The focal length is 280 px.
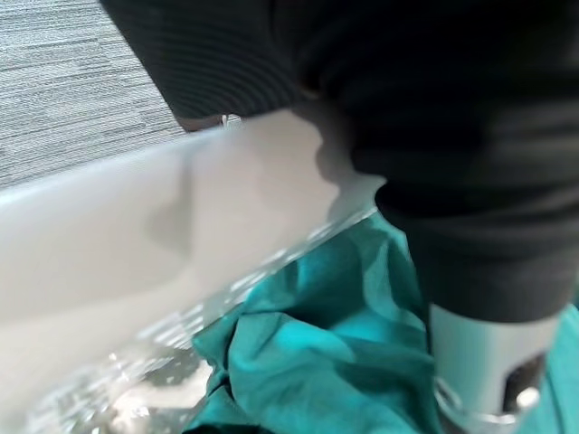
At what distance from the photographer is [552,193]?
45 millimetres

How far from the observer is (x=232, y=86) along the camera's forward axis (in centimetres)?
7.6

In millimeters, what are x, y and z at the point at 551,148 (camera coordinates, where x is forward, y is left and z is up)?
(42, -38, 13)

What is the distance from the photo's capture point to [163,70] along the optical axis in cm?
7.7

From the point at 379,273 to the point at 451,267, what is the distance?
71mm

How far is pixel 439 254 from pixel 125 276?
0.06 metres

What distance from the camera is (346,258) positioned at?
0.415 feet

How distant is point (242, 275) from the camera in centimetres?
6.7

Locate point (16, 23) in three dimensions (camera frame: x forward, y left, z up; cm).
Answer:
(58.1, 59.7, 45.1)

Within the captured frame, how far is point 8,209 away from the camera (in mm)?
43

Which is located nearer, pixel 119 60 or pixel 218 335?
pixel 218 335

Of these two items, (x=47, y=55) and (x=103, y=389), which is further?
(x=47, y=55)

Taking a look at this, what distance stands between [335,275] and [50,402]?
0.10 metres

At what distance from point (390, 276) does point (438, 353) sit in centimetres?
5.6

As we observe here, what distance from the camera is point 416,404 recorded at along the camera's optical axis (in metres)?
0.10

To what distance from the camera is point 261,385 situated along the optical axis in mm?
111

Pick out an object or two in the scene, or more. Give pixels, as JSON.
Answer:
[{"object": "teal cloth", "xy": [325, 343]}]

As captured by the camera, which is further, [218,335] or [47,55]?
[47,55]
